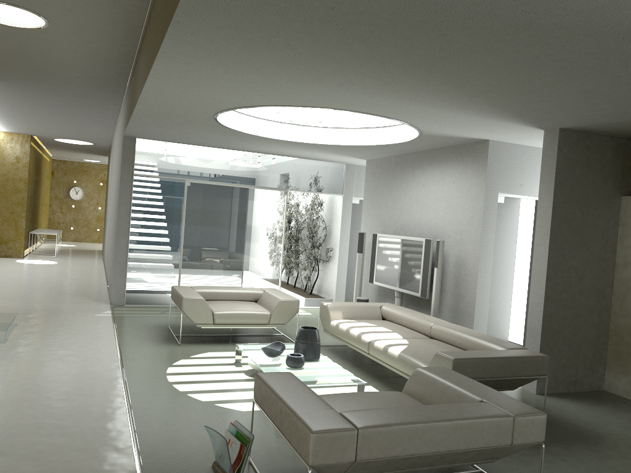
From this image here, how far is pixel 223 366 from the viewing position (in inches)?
224

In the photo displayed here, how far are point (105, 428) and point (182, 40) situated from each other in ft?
8.98

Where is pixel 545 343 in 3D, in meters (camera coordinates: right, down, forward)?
(2.33, 1.09, 5.56)

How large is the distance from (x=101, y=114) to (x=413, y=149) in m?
6.14

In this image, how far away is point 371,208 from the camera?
9.07 m

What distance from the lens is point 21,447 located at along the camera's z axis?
137 inches

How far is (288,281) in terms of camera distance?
40.5 feet

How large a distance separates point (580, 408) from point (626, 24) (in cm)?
376

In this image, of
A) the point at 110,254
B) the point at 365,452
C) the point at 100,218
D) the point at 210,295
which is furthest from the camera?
the point at 100,218

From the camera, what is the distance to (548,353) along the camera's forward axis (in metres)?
5.58

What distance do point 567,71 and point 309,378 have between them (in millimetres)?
3137

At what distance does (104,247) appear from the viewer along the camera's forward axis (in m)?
16.2

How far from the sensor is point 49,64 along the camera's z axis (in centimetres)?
690

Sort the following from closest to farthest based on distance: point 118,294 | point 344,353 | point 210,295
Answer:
point 344,353 < point 210,295 < point 118,294

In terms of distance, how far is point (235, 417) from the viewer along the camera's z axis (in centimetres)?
427

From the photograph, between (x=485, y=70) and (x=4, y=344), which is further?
(x=4, y=344)

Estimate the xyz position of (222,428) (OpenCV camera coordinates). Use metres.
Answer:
(-0.69, 1.42, 4.04)

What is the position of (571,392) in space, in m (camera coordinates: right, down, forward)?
(2.68, 1.63, 5.72)

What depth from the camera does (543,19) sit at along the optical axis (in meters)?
2.81

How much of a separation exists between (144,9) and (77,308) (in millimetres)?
5053

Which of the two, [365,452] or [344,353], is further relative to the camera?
[344,353]

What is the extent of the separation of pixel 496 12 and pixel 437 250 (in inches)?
164

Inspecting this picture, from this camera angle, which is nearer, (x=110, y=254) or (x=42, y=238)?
(x=110, y=254)
